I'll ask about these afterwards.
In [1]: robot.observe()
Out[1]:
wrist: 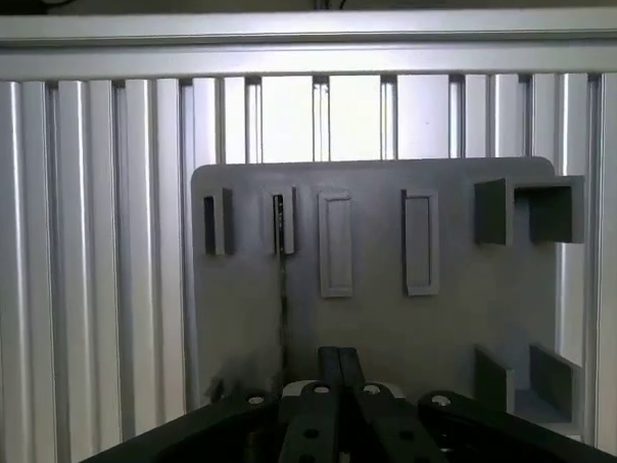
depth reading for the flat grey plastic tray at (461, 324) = 22.9 cm
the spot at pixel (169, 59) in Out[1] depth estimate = 23.5 cm
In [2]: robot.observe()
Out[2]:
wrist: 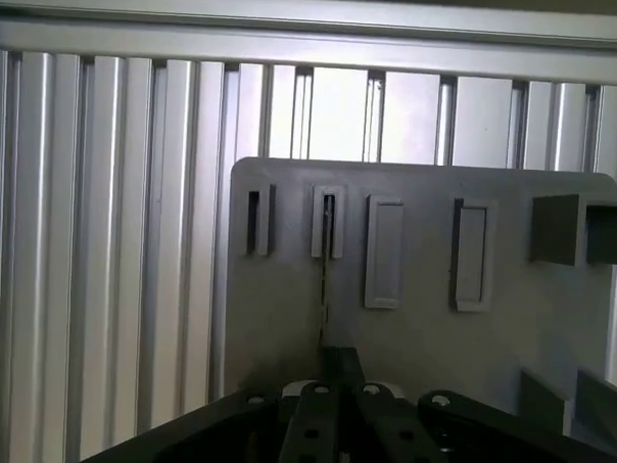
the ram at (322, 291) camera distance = 21.4 cm
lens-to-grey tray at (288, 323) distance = 21.5 cm
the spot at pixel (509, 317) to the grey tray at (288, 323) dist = 11.9 cm
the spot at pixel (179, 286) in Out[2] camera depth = 22.3 cm
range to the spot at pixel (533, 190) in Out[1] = 21.4 cm
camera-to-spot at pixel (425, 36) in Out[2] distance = 22.3 cm
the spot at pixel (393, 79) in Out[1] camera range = 23.6 cm
